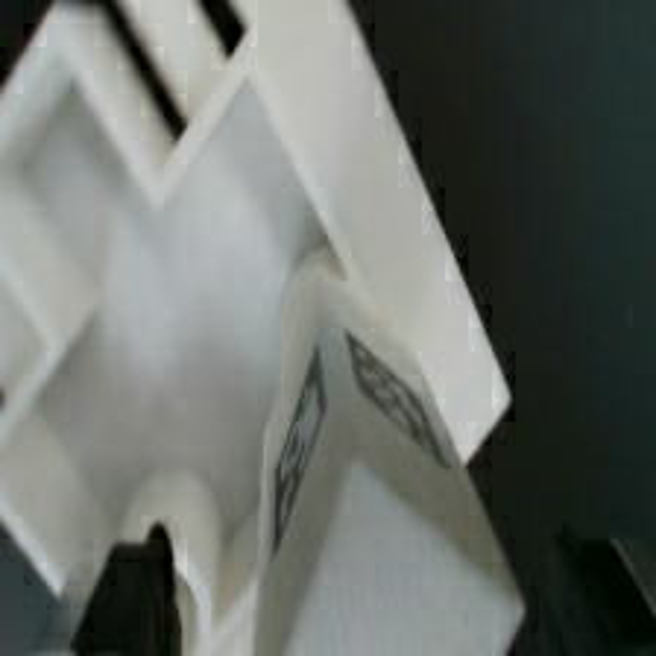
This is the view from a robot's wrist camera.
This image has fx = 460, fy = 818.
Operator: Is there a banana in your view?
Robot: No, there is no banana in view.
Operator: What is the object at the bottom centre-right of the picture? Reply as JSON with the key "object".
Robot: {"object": "white block with black-and-white square-patterned tags"}
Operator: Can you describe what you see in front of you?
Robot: A white, angular structure with raised walls and a recessed floor fills the left and middle of the view, with a rounded post standing near the bottom. A pale block bearing black-and-white patterned tags is close to the camera in the lower part. The background on the right is dark, and dark gripper-like parts show at the bottom edges.
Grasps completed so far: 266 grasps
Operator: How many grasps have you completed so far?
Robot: 266 grasps
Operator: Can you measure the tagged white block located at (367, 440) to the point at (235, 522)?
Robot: Around 0.107 metres.
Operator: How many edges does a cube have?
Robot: A cube has 12 edges.
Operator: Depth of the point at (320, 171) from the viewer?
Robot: Around 0.119 metres.
